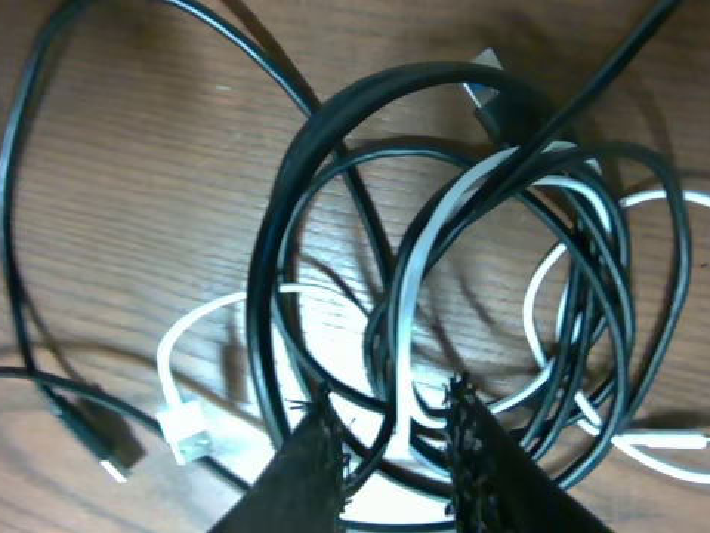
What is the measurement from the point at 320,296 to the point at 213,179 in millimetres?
60

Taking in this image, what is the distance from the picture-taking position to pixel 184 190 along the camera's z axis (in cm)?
18.7

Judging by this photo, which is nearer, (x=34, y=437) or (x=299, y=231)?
(x=299, y=231)

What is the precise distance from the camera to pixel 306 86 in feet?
0.558

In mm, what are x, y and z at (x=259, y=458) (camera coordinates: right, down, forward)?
(-40, 81, 206)

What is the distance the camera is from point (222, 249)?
18.9cm

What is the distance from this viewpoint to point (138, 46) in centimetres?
17.9

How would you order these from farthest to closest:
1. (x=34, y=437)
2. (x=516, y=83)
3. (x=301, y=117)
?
1. (x=34, y=437)
2. (x=301, y=117)
3. (x=516, y=83)

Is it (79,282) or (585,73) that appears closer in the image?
(585,73)

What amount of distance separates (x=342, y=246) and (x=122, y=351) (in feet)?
0.353

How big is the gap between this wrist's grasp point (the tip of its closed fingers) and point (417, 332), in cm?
8.9

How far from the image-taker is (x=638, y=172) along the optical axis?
0.508 ft

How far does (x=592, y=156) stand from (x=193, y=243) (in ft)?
0.482

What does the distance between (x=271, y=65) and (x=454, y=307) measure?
0.108m

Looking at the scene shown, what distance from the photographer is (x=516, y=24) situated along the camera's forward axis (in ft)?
0.502

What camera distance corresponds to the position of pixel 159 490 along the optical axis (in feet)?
0.721

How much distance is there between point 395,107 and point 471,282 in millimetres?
67

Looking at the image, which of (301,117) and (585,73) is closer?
(585,73)

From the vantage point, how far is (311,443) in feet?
0.266

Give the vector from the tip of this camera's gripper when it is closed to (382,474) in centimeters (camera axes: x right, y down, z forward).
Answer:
(0.7, 4.9, 9.7)

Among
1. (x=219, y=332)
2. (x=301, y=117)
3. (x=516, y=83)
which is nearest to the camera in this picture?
(x=516, y=83)

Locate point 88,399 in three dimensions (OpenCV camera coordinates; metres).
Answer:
(-0.115, 0.057, 0.211)

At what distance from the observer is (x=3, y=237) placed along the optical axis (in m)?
0.205

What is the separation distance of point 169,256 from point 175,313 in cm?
2.3

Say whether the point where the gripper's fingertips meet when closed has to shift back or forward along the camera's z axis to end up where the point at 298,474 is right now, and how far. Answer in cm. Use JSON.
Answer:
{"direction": "back", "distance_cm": 2.4}

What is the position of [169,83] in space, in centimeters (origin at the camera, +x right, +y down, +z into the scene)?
(-6.8, -6.8, 18.0)

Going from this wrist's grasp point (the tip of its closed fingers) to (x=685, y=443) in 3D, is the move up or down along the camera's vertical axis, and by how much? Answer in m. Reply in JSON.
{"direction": "down", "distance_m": 0.030}
